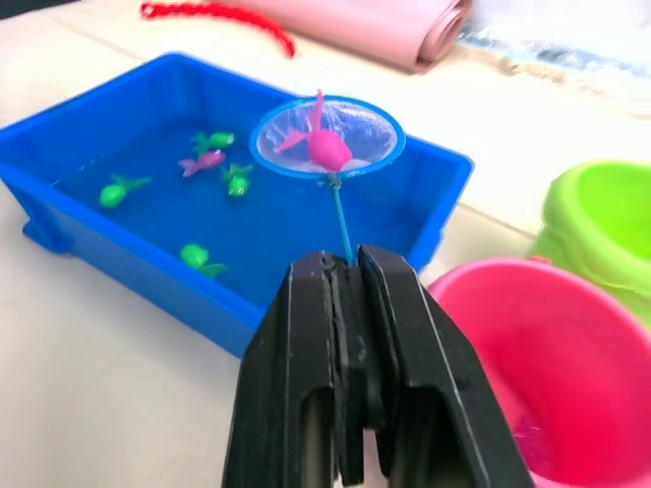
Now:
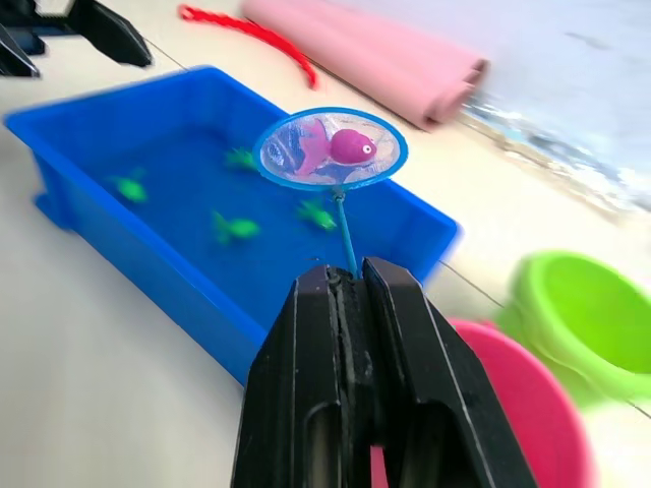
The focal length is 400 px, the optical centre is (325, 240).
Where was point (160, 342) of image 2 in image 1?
[173, 347]
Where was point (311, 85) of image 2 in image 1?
[288, 52]
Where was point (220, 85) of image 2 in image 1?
[187, 70]
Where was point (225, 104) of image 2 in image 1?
[197, 89]
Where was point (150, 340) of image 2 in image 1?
[162, 347]
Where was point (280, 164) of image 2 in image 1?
moved
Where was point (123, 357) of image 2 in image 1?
[138, 370]
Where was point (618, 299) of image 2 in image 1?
out of view
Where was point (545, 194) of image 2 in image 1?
[566, 110]
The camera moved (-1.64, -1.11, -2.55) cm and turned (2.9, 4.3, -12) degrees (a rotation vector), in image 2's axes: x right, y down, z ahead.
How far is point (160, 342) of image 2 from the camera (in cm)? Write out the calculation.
Match in image 1: (173, 347)
Lens distortion: small
Without the rotation = (173, 347) rotated by (-2.9, -4.3, 12) degrees = (113, 334)
Shift in x = 113 - 160 = -47 px
Pixels from centre = 113 - 325 = -212 px
Depth = (focal length * move right - pixels from centre * move ahead) / shift = (400 * (-1.64) - (-212) * (-2.55)) / (-47) = (-656 - 540.6) / (-47) = -1196.6 / (-47) = 25.5 cm
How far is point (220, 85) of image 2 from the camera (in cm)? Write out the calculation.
Match in image 1: (187, 70)
Lens distortion: small
Without the rotation = (187, 70) rotated by (-2.9, -4.3, 12) degrees = (193, 61)
Shift in x = 193 - 220 = -27 px
Pixels from centre = 193 - 325 = -132 px
Depth = (focal length * move right - pixels from centre * move ahead) / shift = (400 * (-1.64) - (-132) * (-2.55)) / (-27) = (-656 - 336.6) / (-27) = -992.6 / (-27) = 36.8 cm
